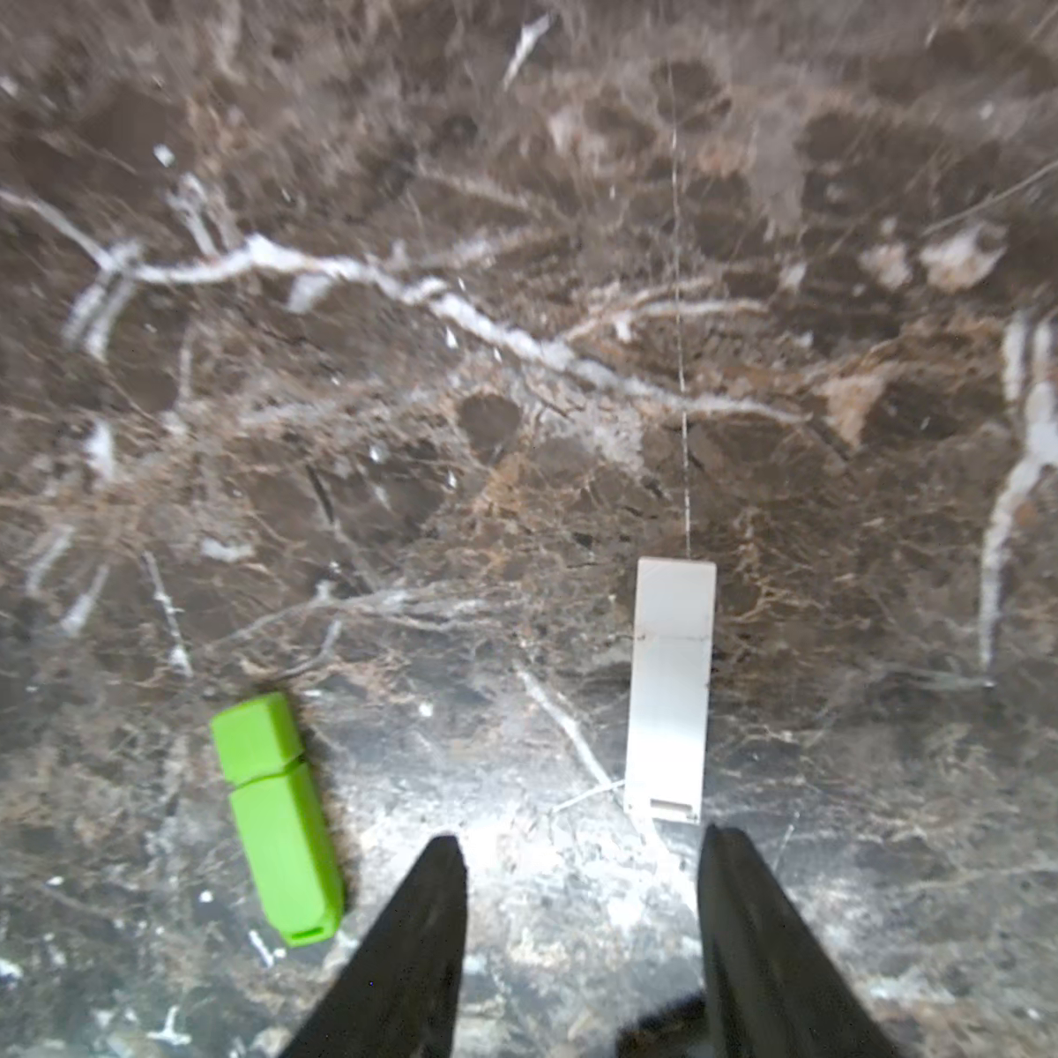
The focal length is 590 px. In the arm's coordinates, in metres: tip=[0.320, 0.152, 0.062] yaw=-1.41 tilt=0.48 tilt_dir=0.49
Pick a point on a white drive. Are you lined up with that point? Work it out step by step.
White drive: at (670, 689)
Going straight down, the gripper lands at: (619, 757)
Error right in the picture ≈ 0.012 m
Error up in the picture ≈ 0.015 m
Picture right, in the arm's axes = (cos(yaw), sin(yaw)) = (cos(-1.41), sin(-1.41)) = (0.160, -0.987)
Picture up, in the arm's axes = (-sin(yaw), cos(yaw)) = (0.987, 0.160)
Move = error right × picture right + error up × picture up = 0.012 × (0.160, -0.987) + 0.015 × (0.987, 0.160) = (0.017, -0.009) m
New position = tip + move = (0.320, 0.152) + (0.017, -0.009) = (0.337, 0.143) m
Distance to move = √(0.017² + (-0.009)²) = 0.019 m
Lined up (within 0.02 m)? 0.019 < 0.02, so yes
